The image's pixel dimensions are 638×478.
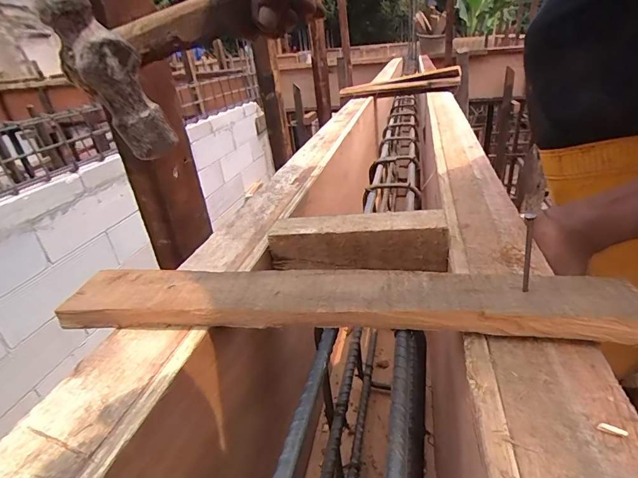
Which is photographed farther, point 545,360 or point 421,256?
point 421,256

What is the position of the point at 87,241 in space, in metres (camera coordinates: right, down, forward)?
(-1.021, 0.010, 1.697)

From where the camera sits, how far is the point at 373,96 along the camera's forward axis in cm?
107.2

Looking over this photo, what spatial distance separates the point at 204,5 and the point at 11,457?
279 millimetres

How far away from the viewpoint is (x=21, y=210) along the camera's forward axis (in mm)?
1427

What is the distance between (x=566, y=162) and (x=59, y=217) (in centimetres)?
177.5

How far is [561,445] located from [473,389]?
0.04 meters

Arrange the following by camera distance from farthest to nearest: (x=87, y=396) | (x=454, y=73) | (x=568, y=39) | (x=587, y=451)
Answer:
(x=454, y=73) → (x=568, y=39) → (x=87, y=396) → (x=587, y=451)

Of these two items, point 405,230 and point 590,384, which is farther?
point 405,230

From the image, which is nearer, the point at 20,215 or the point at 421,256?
the point at 421,256

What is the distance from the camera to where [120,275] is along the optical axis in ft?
0.89

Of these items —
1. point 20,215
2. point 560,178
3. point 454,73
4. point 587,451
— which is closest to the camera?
point 587,451

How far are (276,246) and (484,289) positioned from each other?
6.93 inches

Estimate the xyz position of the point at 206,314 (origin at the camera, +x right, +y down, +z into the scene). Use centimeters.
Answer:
(-6.7, 4.6, 22.7)

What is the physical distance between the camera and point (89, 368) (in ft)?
0.72

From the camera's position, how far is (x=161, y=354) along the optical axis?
8.65 inches

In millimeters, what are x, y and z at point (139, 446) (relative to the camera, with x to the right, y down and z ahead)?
(-84, 98, 180)

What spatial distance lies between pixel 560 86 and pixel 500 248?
22.1cm

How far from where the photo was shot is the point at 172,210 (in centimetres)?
47.7

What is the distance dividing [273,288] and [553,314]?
158 millimetres

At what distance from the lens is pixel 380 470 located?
1.402 feet

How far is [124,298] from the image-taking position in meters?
0.25

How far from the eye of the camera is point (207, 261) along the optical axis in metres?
0.31
